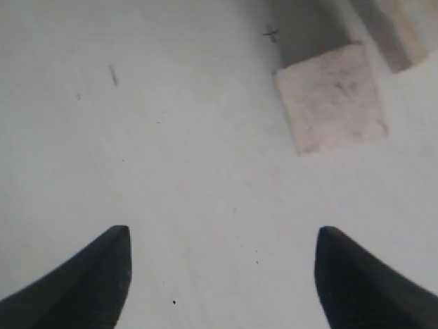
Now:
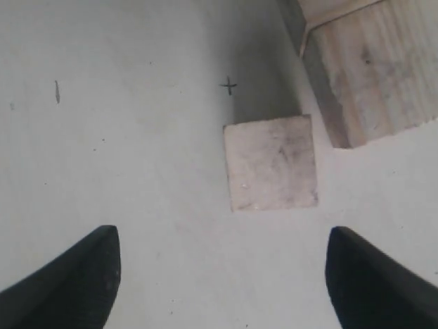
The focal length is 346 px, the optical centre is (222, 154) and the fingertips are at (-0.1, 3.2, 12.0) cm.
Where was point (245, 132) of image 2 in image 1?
[296, 73]
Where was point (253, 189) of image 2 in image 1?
[316, 129]
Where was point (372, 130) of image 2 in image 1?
[431, 40]
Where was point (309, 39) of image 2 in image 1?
out of view
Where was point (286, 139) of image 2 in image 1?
[341, 71]
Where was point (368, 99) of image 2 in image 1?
[421, 7]
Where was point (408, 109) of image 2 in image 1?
out of view
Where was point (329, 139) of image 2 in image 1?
[386, 62]
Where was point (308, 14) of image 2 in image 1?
out of view
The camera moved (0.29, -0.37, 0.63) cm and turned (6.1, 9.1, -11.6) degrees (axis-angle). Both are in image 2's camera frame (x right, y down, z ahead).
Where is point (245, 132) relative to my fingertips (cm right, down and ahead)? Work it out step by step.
Match in image 1: (296, 73)
Lens distortion: small
Without the rotation = (296, 73) rotated by (-6.1, -9.1, 11.6) degrees = (250, 123)
Parallax in y = 123 - 132 = -9 px, too small to triangulate
Depth: about 15.3 cm
Right of the camera = (x - centre x) * depth / focal length = (245 - 222) * 15.3 / 346 = 1.0 cm
Down from the camera = (y - centre y) * depth / focal length = (132 - 154) * 15.3 / 346 = -1.0 cm
From the fingertips = (right, down, depth) - fingertips = (1.0, -1.0, 15.3) - (-0.1, 3.2, 12.0) = (1.1, -4.2, 3.3) cm
Is that point where the fingertips would close? no
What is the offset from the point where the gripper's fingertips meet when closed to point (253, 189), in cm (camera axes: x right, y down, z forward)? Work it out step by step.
Match in image 1: (316, 129)
Lens distortion: small
Without the rotation = (316, 129) rotated by (-6.1, -9.1, 11.6) degrees = (259, 179)
Parallax in y = 179 - 189 = -10 px
Pixels from centre = 179 - 154 = 25 px
Depth = (focal length * move down - pixels from centre * move ahead) / parallax = (346 * (-0.37) - 25 * 0.63) / (-10) = (-128.02 - 15.75) / (-10) = -143.77 / (-10) = 14.4 cm
Right of the camera = (x - centre x) * depth / focal length = (253 - 222) * 14.4 / 346 = 1.3 cm
Down from the camera = (y - centre y) * depth / focal length = (189 - 154) * 14.4 / 346 = 1.5 cm
From the fingertips = (right, down, depth) - fingertips = (1.3, 1.5, 14.4) - (-0.1, 3.2, 12.0) = (1.4, -1.7, 2.4) cm
Is that point where the fingertips would close? no
